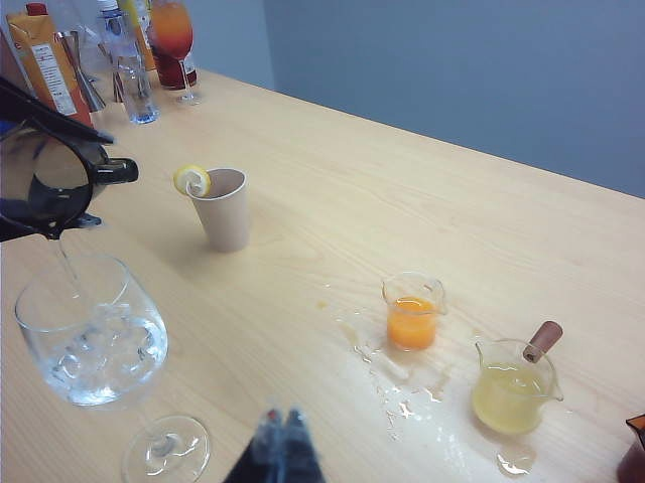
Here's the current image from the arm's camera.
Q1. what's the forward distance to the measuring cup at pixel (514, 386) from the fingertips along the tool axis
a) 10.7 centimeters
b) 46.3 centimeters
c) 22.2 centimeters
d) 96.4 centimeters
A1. c) 22.2 centimeters

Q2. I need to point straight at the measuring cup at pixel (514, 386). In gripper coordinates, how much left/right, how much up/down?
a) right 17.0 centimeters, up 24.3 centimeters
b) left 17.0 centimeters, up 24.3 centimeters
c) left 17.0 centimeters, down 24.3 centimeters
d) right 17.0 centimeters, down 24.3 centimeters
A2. d) right 17.0 centimeters, down 24.3 centimeters

